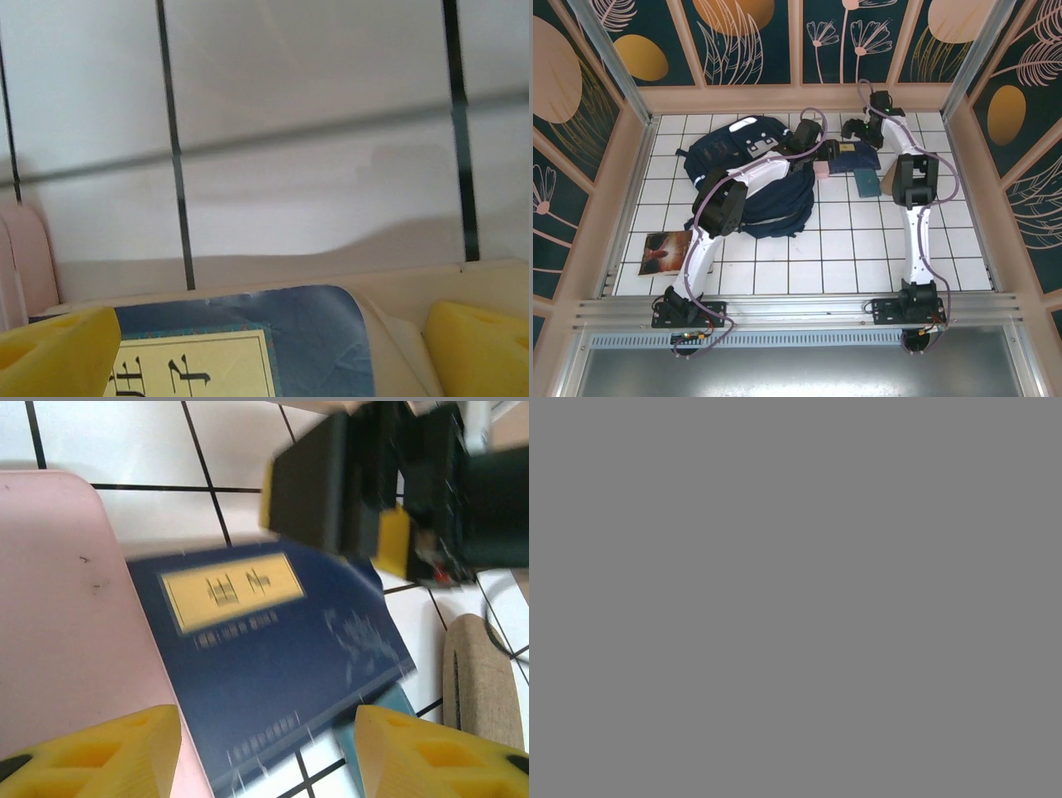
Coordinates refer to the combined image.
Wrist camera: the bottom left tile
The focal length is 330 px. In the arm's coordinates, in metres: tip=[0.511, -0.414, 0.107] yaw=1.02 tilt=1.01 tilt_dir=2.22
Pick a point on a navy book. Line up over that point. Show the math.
Navy book: pixel (273, 649)
Going straight down, the gripper lands at: (184, 734)
Gap right in the image ≈ 0.048 m
Gap up in the image ≈ 0.050 m
Image right, in the arm's axes = (cos(yaw), sin(yaw)) = (cos(1.02), sin(1.02)) = (0.523, 0.852)
Image up, in the arm's axes = (-sin(yaw), cos(yaw)) = (-0.852, 0.523)
Move = gap right * image right + gap up * image up = 0.048 * (0.523, 0.852) + 0.050 * (-0.852, 0.523) = (-0.017, 0.067) m
Target = tip + move = (0.511, -0.414) + (-0.017, 0.067) = (0.494, -0.347) m
Length of the move = sqrt((-0.017)^2 + 0.067^2) = 0.069 m
Lined up before the move (within 0.02 m)? 0.069 >= 0.02, so no
